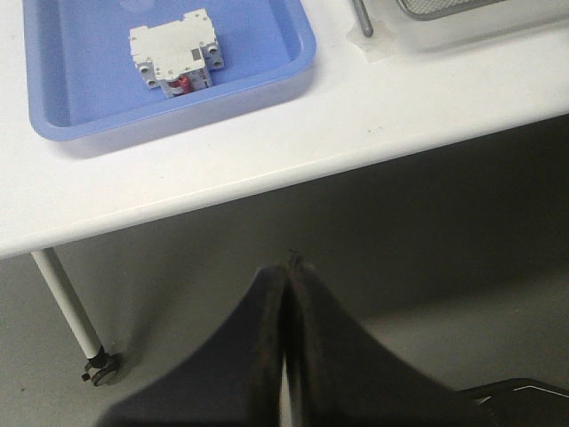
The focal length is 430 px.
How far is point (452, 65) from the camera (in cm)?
40.7
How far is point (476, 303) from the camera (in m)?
1.077
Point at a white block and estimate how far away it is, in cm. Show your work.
Location: (173, 58)
Opposite edges: (137, 68), (218, 44)
Apparent span = √((218 − 137)² + (68 − 44)²) = 84 px
True span ≈ 7.4 cm
Depth = focal length × true span ÷ apparent span = 430 × 7.4 ÷ 84 = 37.9 cm
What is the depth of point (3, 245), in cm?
36.7
